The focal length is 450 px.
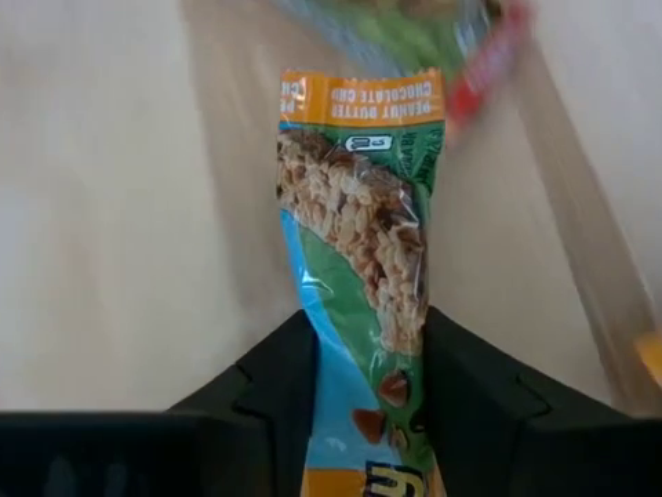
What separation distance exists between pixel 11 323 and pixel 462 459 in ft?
0.459

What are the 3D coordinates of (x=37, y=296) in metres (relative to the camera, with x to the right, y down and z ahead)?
(-0.093, 0.015, 0.140)

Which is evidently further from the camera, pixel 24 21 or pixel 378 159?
pixel 24 21

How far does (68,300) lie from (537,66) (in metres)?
0.156

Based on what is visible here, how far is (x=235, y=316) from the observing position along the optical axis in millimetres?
128

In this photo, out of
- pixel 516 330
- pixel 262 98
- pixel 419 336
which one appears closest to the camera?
pixel 419 336

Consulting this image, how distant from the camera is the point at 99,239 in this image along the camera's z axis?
5.47 inches

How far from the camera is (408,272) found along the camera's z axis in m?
0.090

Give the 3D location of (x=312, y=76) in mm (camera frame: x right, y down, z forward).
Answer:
(-4, -38, 100)

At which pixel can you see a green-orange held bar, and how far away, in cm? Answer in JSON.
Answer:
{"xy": [366, 262], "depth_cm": 9.1}

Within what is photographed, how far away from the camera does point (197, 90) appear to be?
5.56 inches

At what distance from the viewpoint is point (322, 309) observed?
0.092 metres

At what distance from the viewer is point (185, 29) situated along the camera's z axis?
0.476ft

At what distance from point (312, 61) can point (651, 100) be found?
95 millimetres

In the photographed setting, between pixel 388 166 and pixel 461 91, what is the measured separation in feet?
0.127

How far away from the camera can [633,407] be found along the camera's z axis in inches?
4.30

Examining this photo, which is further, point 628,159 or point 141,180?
point 141,180

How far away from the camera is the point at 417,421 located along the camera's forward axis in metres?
0.087
